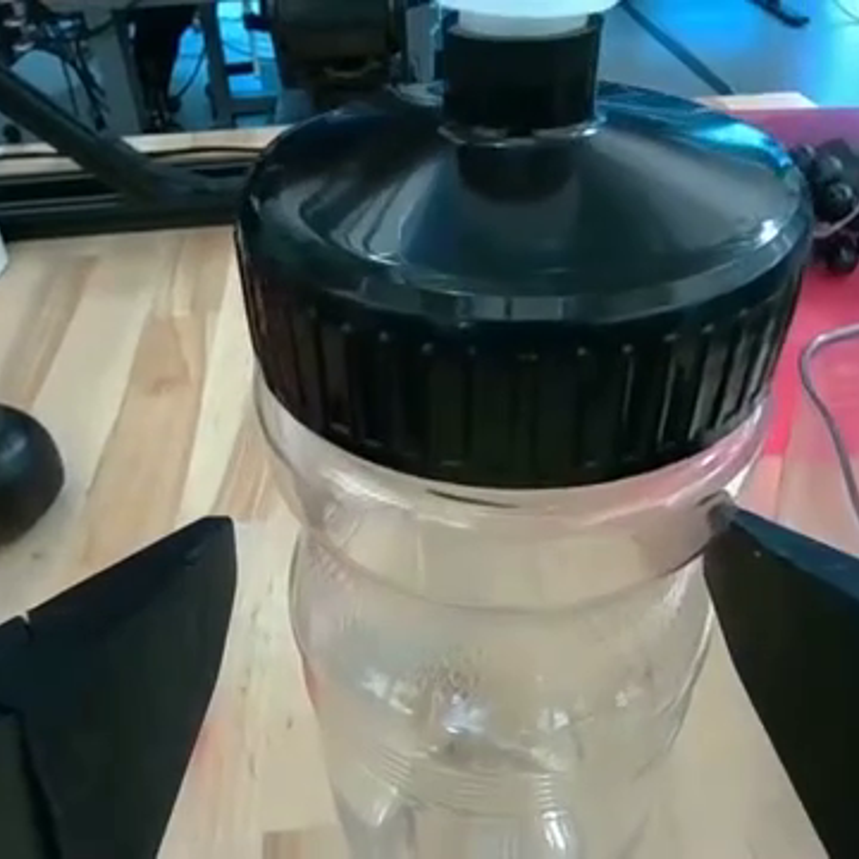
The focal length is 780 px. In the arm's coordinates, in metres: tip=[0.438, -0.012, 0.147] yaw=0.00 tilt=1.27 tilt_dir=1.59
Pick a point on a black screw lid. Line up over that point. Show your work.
Black screw lid: pixel (521, 239)
Spot straight below the gripper: (490, 554)
Gap right in the image ≈ 0.004 m
Gap up in the image ≈ -0.002 m
Image right, in the arm's axes = (cos(yaw), sin(yaw)) = (cos(0.00), sin(0.00)) = (1.000, 0.000)
Image up, in the arm's axes = (-sin(yaw), cos(yaw)) = (0.000, 1.000)
Move = gap right × image right + gap up × image up = 0.004 × (1.000, 0.000) + (-0.002) × (0.000, 1.000) = (0.004, -0.002) m
Goal = tip + move = (0.438, -0.012) + (0.004, -0.002) = (0.442, -0.014) m
Length of the move = √(0.004² + (-0.002)²) = 0.004 m
Lined up before the move (within 0.02 m)? 0.004 < 0.02, so yes
